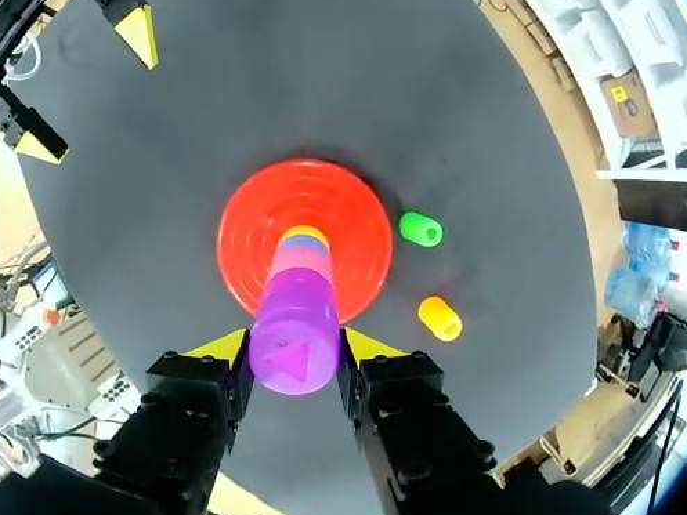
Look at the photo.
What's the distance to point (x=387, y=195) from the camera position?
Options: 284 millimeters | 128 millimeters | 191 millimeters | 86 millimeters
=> 284 millimeters
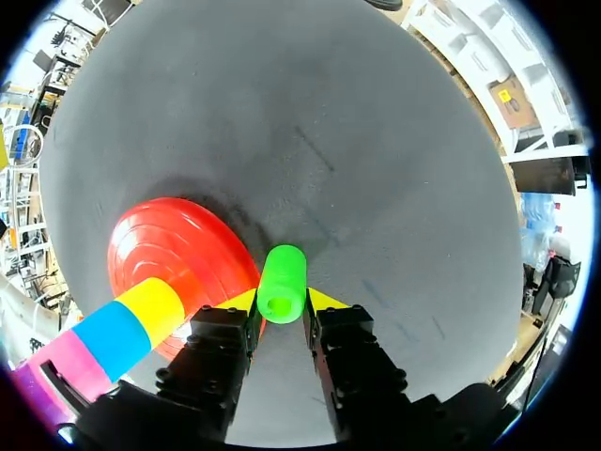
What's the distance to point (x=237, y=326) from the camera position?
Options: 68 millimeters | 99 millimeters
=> 68 millimeters
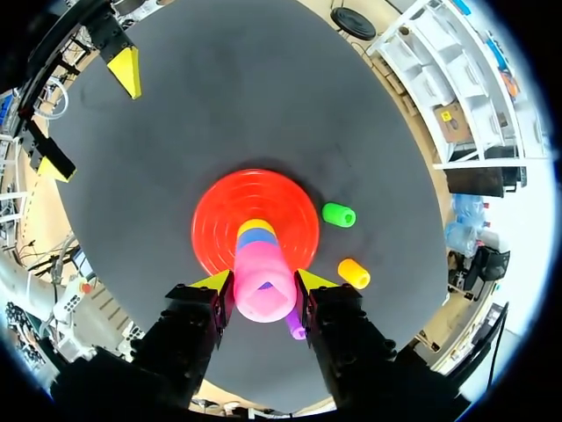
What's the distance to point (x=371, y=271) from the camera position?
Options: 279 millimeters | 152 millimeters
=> 279 millimeters
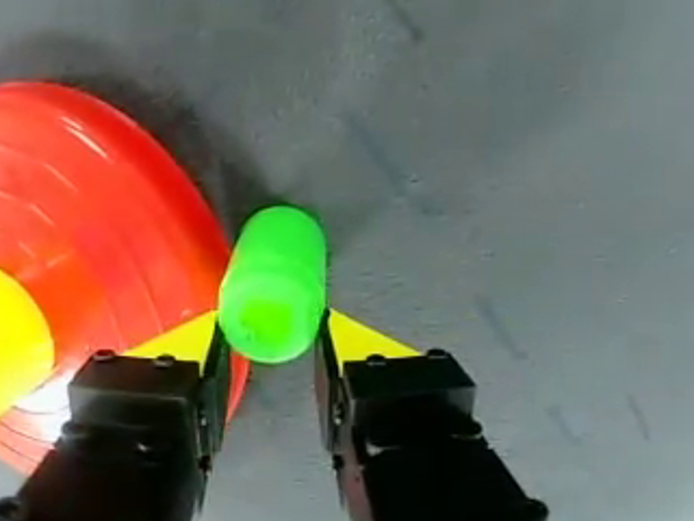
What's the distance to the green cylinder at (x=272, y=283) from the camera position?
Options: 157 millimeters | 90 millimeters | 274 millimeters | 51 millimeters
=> 90 millimeters
